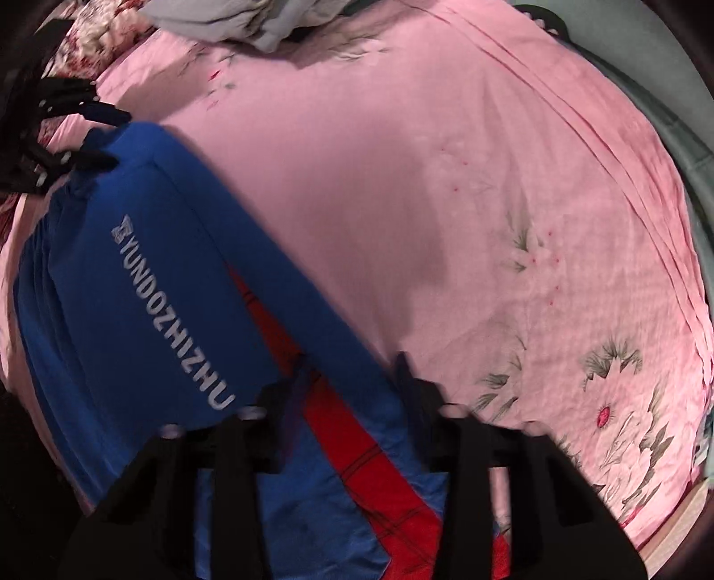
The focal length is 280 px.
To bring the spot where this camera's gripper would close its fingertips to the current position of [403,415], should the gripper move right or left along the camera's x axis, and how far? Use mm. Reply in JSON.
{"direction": "right", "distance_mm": 21}

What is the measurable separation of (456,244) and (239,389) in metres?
0.12

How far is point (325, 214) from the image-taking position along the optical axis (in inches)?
4.79

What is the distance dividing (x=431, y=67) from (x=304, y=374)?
18.3cm

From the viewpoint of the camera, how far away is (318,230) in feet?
0.40

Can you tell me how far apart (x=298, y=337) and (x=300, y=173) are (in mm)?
77

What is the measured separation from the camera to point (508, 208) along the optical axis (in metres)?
0.12

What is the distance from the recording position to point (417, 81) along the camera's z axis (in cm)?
12.2

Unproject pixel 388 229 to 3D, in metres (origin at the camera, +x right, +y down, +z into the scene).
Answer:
(0.016, -0.028, 0.119)

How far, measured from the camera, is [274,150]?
0.413 feet

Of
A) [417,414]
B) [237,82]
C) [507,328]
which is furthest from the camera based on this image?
[237,82]

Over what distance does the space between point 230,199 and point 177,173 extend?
39mm

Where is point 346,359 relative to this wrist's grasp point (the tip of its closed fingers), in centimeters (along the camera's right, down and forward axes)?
(-0.4, -0.8, -1.5)

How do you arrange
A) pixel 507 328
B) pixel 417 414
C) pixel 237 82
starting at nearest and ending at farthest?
1. pixel 417 414
2. pixel 507 328
3. pixel 237 82

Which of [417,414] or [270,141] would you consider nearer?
[417,414]

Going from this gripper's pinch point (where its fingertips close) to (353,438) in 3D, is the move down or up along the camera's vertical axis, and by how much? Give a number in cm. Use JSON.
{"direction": "down", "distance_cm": 3.0}

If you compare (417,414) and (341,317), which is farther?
(341,317)

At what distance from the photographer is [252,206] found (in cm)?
12.5

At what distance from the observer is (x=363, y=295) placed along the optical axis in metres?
0.12

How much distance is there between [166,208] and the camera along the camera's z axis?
0.387 ft

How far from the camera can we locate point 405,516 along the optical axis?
108 millimetres

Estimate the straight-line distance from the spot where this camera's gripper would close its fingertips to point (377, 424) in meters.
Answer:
0.03

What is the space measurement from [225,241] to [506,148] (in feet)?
0.49

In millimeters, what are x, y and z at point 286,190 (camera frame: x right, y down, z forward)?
(-32, -48, 124)

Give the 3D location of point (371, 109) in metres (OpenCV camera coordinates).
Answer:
(0.010, -0.097, 0.123)

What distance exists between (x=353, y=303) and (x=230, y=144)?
0.366ft
